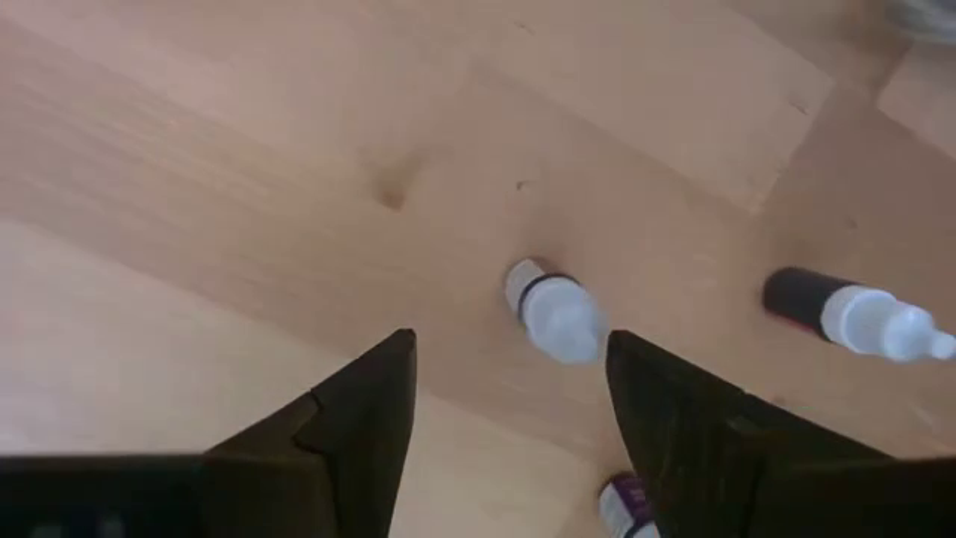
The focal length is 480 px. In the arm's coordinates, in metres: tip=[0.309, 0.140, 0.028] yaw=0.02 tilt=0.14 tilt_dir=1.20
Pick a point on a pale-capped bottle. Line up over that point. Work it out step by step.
Pale-capped bottle: at (551, 311)
Spot straight below the gripper: (513, 322)
Gap right in the picture ≈ 0.008 m
Gap up in the picture ≈ 0.007 m
Picture right, in the arm's axes = (cos(yaw), sin(yaw)) = (cos(0.02), sin(0.02)) = (1.000, 0.020)
Picture up, in the arm's axes = (-sin(yaw), cos(yaw)) = (-0.020, 1.000)
Move = gap right * picture right + gap up * picture up = 0.008 * (1.000, 0.020) + 0.007 * (-0.020, 1.000) = (0.008, 0.007) m
New position = tip + move = (0.309, 0.140) + (0.008, 0.007) = (0.317, 0.147) m
Distance to move = sqrt(0.008^2 + 0.007^2) = 0.011 m
Lined up already (within 0.02 m)? 0.011 < 0.02, so yes
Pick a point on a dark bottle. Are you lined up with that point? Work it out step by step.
Dark bottle: at (852, 311)
Spot straight below the gripper: (513, 322)
Gap right in the picture ≈ 0.092 m
Gap up in the picture ≈ 0.002 m
Picture right, in the arm's axes = (cos(yaw), sin(yaw)) = (cos(0.02), sin(0.02)) = (1.000, 0.020)
Picture up, in the arm's axes = (-sin(yaw), cos(yaw)) = (-0.020, 1.000)
Move = gap right * picture right + gap up * picture up = 0.092 * (1.000, 0.020) + 0.002 * (-0.020, 1.000) = (0.092, 0.004) m
New position = tip + move = (0.309, 0.140) + (0.092, 0.004) = (0.401, 0.144) m
Distance to move = sqrt(0.092^2 + 0.004^2) = 0.092 m
Lined up (within 0.02 m)? 0.092 >= 0.02, so no
